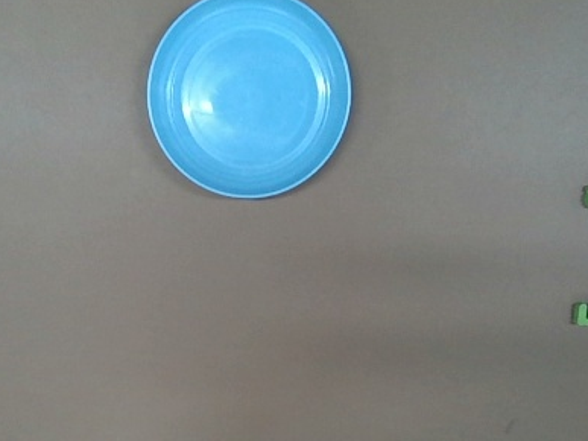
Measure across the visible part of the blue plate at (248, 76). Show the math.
True size ≈ 19.8 cm
Edge pixels: (148, 92), (350, 92)
Size in the image = 350 - 148 = 202 px
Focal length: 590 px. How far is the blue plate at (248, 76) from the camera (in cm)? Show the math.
Depth = focal length · true size / size in the image = 590 · 19.8 / 202 = 57.8 cm
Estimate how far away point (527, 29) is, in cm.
58.4
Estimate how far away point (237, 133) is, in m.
0.601
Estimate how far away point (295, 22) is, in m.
0.573
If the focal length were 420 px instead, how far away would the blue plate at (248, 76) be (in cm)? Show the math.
Depth = focal length · true size / size in the image = 420 · 19.8 / 202 = 41.2 cm
